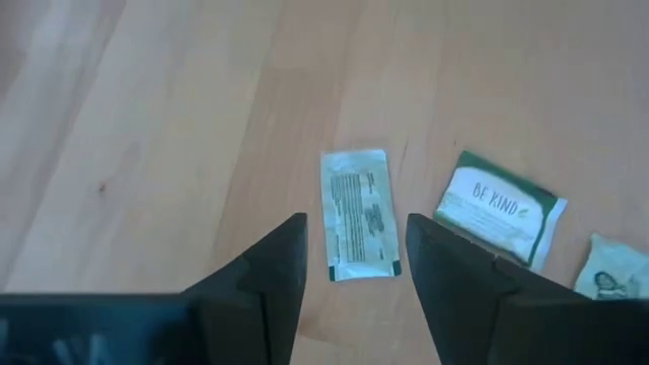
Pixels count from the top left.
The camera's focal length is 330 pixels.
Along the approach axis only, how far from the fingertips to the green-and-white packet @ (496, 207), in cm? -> 4.4 cm
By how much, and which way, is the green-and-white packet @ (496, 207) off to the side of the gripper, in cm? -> Right by 7.0 cm
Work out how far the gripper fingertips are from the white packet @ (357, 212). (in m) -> 0.048 m
